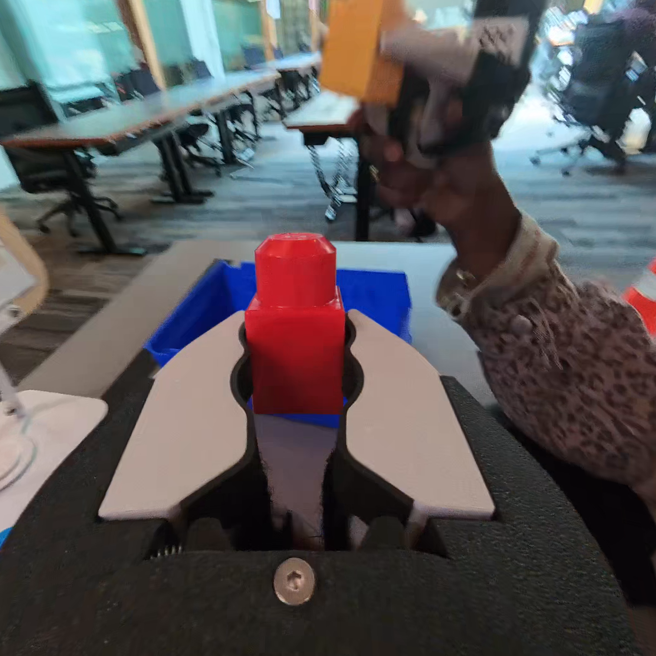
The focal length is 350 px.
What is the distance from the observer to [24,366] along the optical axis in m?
1.516

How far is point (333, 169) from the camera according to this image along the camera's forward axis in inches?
147.54

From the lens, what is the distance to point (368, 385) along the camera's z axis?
92 millimetres

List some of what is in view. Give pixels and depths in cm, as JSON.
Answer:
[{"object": "blue bin", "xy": [203, 314], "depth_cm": 48.9}, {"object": "grey table", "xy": [95, 350], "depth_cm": 52.9}, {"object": "orange block", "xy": [363, 39], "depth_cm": 17.3}, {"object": "red mega block", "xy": [294, 336], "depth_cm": 11.1}]

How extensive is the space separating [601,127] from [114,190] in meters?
4.541

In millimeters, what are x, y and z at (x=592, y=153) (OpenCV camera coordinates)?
(2421, -1613, 3596)

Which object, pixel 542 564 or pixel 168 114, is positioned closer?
pixel 542 564

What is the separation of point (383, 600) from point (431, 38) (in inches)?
8.62

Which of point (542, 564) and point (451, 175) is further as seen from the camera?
point (451, 175)

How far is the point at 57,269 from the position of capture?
7.429ft

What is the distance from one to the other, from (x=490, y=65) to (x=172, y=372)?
0.222 m

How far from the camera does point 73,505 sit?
2.29 inches

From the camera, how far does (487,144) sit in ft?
0.843

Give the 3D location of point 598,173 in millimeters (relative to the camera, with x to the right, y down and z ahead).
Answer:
(2183, -1262, 3174)

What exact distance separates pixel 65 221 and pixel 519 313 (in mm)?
3767

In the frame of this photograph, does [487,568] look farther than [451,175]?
No

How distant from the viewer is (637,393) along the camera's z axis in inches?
12.61

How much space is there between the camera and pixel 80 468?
0.065m
